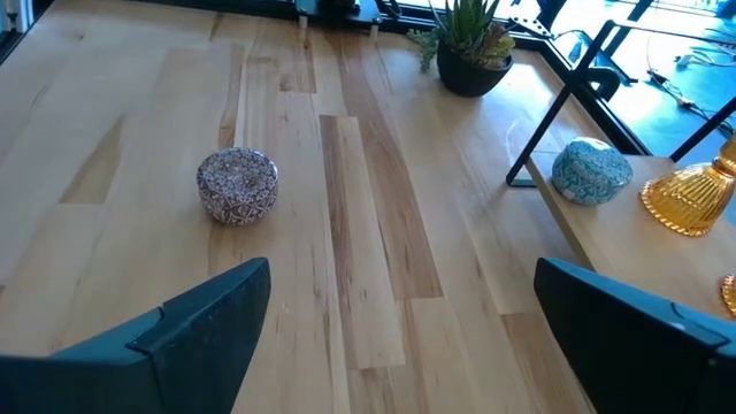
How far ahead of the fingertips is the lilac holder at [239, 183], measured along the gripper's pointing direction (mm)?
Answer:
184
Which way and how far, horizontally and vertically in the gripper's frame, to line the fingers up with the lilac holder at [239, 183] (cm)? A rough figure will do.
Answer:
left 12 and down 3
